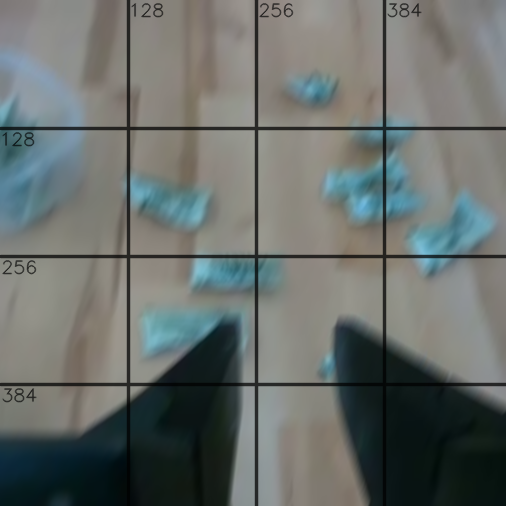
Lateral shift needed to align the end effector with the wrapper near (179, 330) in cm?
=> Maybe 4.7 cm to the left.
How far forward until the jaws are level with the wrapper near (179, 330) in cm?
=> Roughly 12.3 cm ahead of the tips.
